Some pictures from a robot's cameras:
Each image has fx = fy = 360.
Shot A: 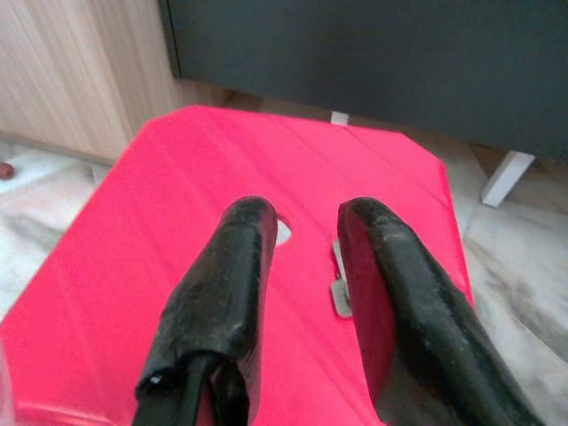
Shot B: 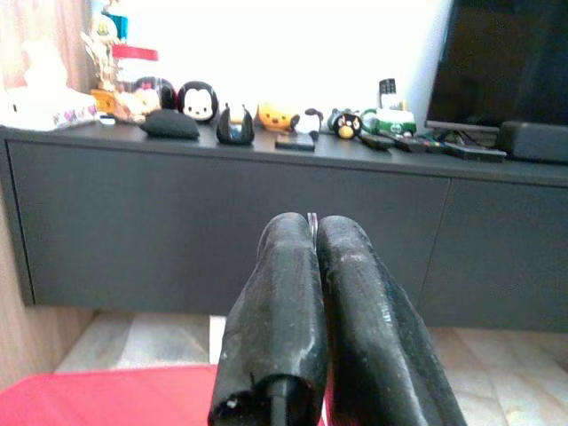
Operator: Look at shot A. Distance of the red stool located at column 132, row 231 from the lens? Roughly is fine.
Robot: 23 centimeters.
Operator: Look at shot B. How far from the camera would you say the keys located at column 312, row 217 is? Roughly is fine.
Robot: 10 centimeters.
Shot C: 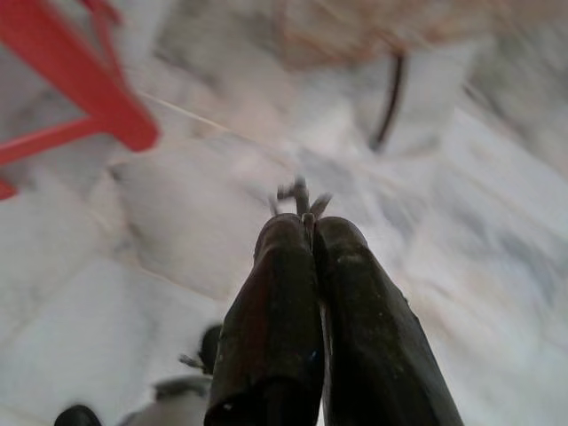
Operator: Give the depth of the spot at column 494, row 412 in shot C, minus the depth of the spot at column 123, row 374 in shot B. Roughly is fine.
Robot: 34 centimeters.
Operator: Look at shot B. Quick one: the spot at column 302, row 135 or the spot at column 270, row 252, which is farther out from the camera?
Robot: The spot at column 302, row 135.
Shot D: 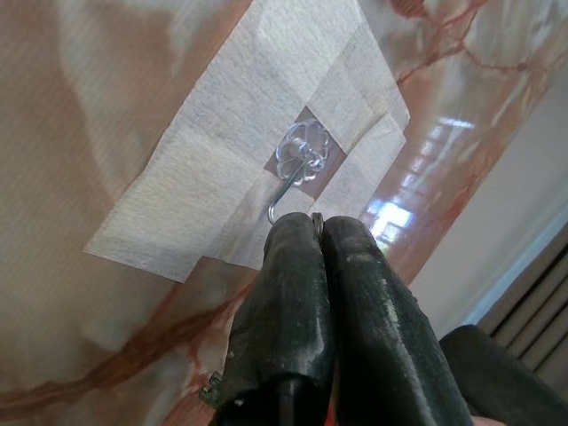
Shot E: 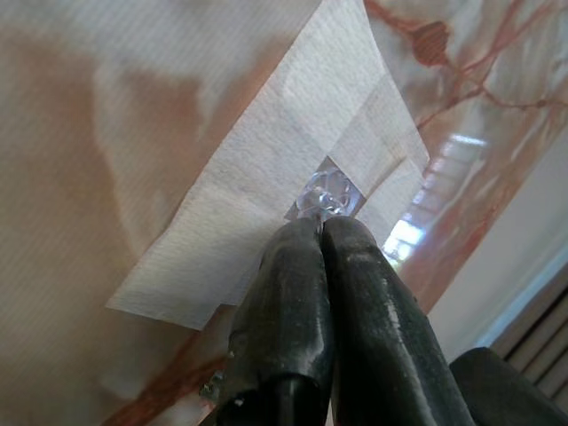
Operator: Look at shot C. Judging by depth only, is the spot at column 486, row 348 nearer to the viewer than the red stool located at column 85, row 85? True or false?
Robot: False.
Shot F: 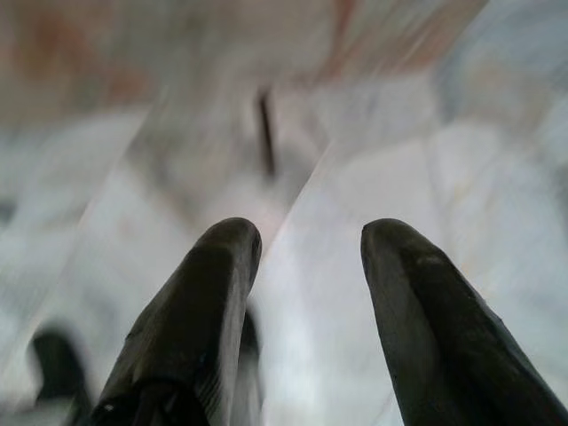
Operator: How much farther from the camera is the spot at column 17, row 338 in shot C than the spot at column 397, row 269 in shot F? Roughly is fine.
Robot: 54 centimeters.
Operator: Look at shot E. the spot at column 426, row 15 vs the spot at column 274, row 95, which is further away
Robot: The spot at column 426, row 15.
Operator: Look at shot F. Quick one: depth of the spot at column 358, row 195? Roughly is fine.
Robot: 67 centimeters.
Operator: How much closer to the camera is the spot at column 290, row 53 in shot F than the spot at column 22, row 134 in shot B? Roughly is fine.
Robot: 23 centimeters.
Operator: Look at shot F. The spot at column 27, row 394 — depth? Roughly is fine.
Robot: 61 centimeters.
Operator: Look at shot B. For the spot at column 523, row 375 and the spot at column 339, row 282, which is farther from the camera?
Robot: The spot at column 523, row 375.
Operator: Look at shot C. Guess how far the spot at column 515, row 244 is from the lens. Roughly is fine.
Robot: 69 centimeters.
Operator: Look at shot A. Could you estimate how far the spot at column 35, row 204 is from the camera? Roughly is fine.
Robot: 81 centimeters.
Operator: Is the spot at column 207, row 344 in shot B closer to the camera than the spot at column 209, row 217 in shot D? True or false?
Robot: False.
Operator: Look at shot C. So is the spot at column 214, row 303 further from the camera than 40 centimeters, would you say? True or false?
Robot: True.
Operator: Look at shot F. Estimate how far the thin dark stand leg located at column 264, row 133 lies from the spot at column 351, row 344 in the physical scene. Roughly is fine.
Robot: 40 centimeters.
